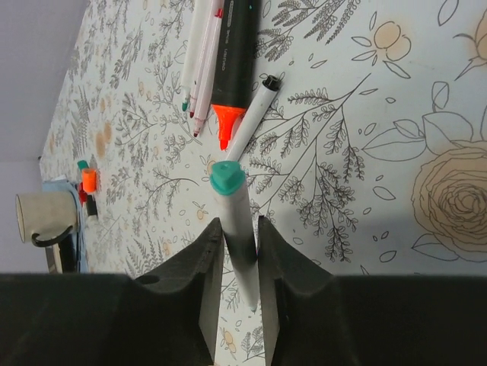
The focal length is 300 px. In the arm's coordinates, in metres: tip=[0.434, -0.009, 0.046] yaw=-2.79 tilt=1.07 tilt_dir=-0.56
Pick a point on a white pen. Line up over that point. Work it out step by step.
White pen: pixel (237, 213)
Where the gripper would land: (286, 215)
Offset right in the picture ≈ 0.023 m, ignoring height (the point only appears left of the landing spot because of the viewpoint)
Offset up in the picture ≈ 0.012 m
Picture right, in the arm's axes = (cos(yaw), sin(yaw)) = (cos(-2.79), sin(-2.79)) = (-0.939, -0.344)
Picture up, in the arm's axes = (-sin(yaw), cos(yaw)) = (0.344, -0.939)
Move = offset right × picture right + offset up × picture up = 0.023 × (-0.939, -0.344) + 0.012 × (0.344, -0.939) = (-0.017, -0.019) m
Target = tip + move = (0.434, -0.009) + (-0.017, -0.019) = (0.417, -0.028) m
Length of the move = √((-0.017)² + (-0.019)²) = 0.025 m
Lined up before moving (within 0.02 m)? 0.025 ≥ 0.02, so no
